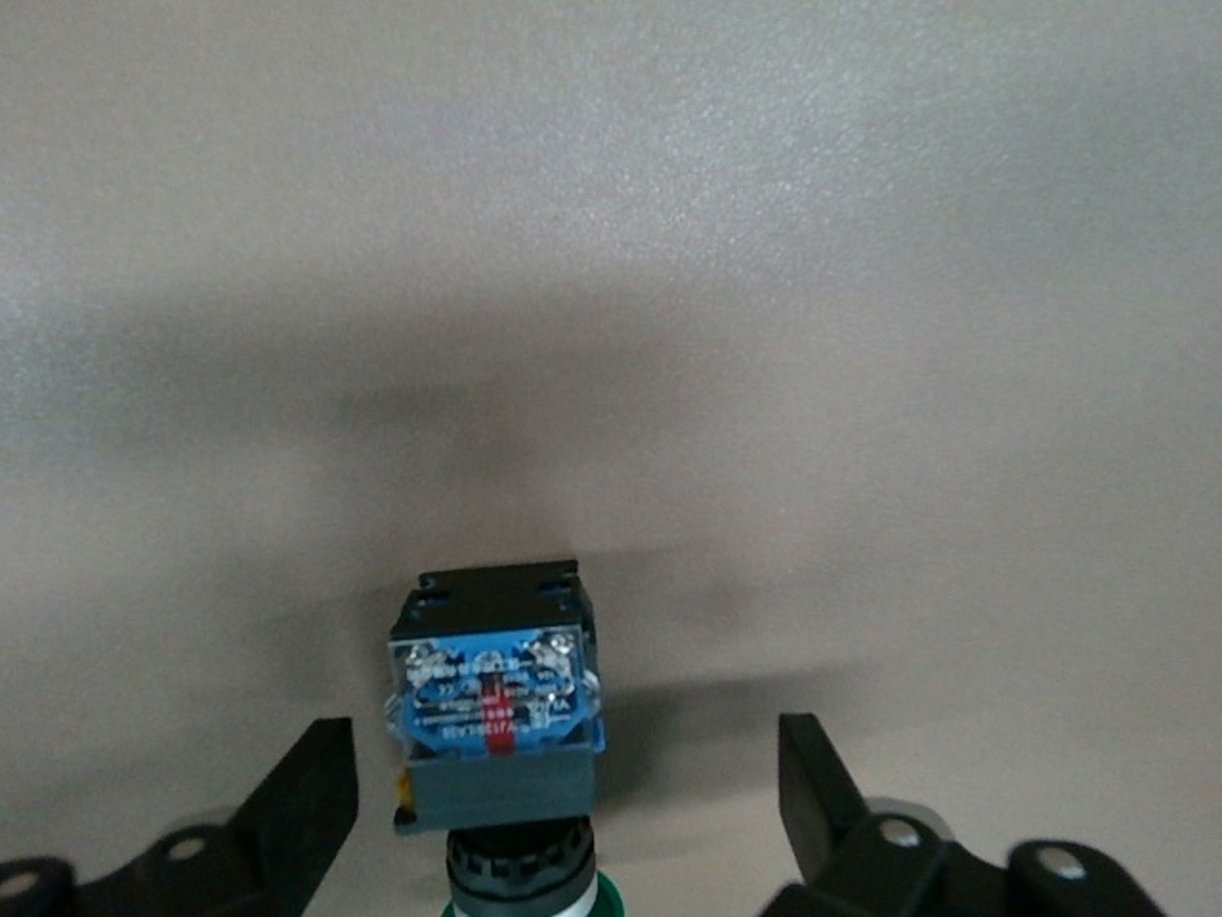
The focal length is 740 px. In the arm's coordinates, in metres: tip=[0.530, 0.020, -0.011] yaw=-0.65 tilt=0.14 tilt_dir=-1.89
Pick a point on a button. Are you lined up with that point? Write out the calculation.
Button: at (493, 717)
Where the gripper would land: (566, 730)
Error right in the image ≈ -0.012 m
Error up in the image ≈ 0.025 m
Image right, in the arm's axes = (cos(yaw), sin(yaw)) = (cos(-0.65), sin(-0.65)) = (0.796, -0.605)
Image up, in the arm's axes = (-sin(yaw), cos(yaw)) = (0.605, 0.796)
Move = error right × image right + error up × image up = -0.012 × (0.796, -0.605) + 0.025 × (0.605, 0.796) = (0.006, 0.027) m
New position = tip + move = (0.530, 0.020) + (0.006, 0.027) = (0.536, 0.047) m
Length of the move = √(0.006² + 0.027²) = 0.028 m
Lined up (within 0.02 m)? 0.028 ≥ 0.02, so no
